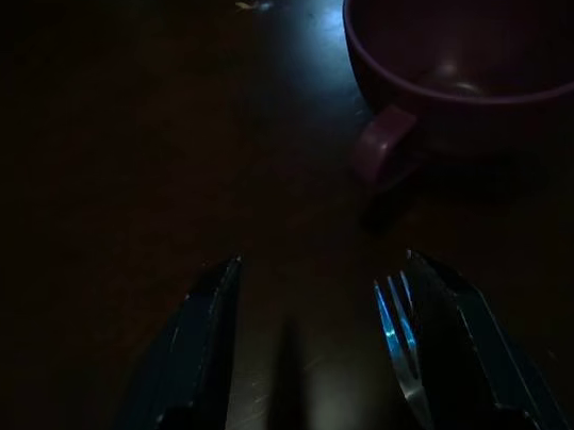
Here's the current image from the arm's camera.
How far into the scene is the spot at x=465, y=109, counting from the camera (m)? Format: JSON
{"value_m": 0.136}
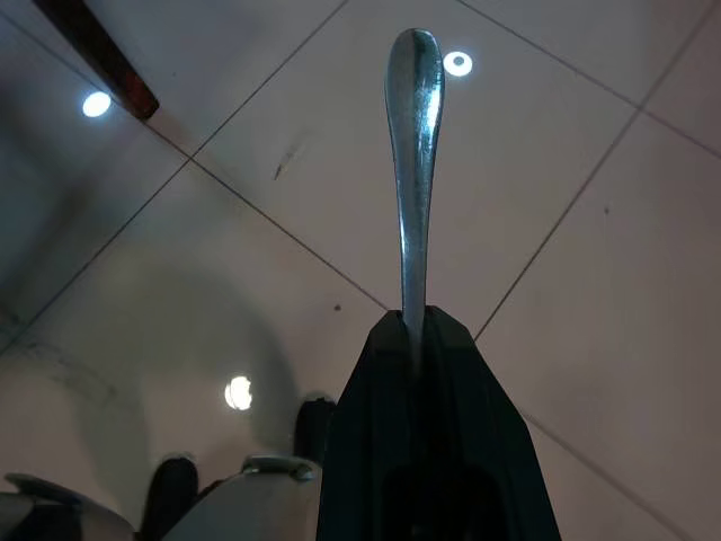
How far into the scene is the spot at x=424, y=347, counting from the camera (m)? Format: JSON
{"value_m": 0.090}
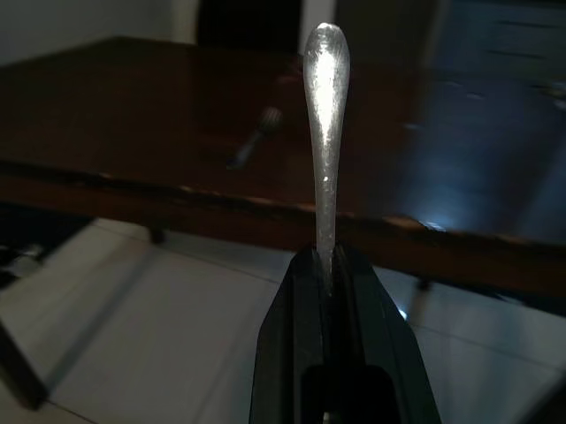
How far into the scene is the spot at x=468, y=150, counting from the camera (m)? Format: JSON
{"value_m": 0.434}
